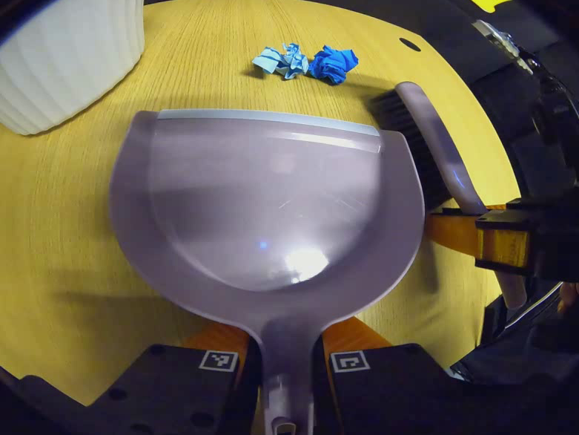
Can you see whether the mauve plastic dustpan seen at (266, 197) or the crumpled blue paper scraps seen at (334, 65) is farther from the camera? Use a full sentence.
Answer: In this photo, of the mauve plastic dustpan seen at (266, 197) and the crumpled blue paper scraps seen at (334, 65), the more distant one is the crumpled blue paper scraps.
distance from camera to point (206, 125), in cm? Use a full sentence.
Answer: From the viewpoint of this photo, point (206, 125) is 15.7 cm away.
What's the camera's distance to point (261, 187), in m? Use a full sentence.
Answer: The estimated depth of point (261, 187) from the camera is 0.166 m.
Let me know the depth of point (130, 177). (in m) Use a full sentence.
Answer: The camera is separated from point (130, 177) by 0.132 m.
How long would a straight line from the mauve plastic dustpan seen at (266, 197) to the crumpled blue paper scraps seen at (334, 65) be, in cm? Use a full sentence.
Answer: The distance from the mauve plastic dustpan seen at (266, 197) to the crumpled blue paper scraps seen at (334, 65) is 17.3 cm.
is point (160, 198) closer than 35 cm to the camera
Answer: yes
